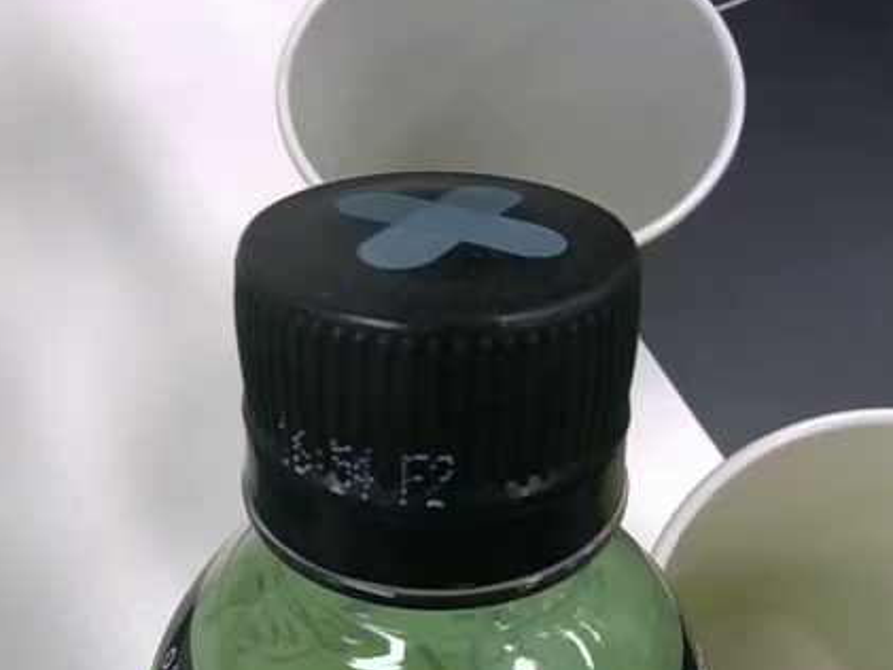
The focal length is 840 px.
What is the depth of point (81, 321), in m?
0.603
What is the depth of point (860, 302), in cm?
139.0
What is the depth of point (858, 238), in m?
1.444
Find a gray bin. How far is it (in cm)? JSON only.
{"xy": [512, 68], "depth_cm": 48.5}
